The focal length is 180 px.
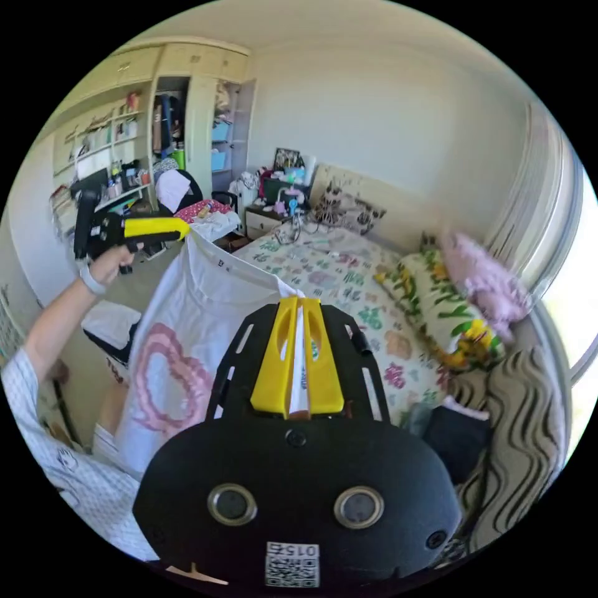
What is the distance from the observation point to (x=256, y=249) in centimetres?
135.9

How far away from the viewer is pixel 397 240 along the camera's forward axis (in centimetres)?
173.6

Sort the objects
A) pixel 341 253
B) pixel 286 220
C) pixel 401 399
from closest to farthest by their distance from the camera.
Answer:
pixel 401 399 < pixel 341 253 < pixel 286 220

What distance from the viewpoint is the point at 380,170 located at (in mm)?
1473

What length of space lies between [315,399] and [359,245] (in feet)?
5.649

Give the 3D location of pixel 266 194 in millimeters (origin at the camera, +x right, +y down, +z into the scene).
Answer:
(-397, -1373, 1954)

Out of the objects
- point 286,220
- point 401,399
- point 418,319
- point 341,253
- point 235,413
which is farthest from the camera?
point 286,220

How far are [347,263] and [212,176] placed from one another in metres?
2.606

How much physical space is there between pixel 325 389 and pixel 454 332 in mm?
1000

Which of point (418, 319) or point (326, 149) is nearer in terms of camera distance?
point (418, 319)

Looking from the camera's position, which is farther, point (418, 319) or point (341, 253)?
point (341, 253)

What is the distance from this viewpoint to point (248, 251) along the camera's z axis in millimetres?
1325

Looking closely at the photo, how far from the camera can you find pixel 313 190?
6.320 feet

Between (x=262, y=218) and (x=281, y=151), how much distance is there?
106.8 cm

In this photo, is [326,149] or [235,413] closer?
[235,413]

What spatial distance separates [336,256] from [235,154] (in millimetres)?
2516

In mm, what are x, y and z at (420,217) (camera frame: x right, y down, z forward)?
(1326, -919, 1492)

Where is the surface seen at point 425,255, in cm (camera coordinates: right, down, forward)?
(103.9, -38.5, 117.8)

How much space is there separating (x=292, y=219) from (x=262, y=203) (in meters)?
0.563

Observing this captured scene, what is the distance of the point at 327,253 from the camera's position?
4.806ft

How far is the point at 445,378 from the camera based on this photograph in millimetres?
741

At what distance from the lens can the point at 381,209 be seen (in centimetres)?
160.0

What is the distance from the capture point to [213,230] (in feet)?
4.506
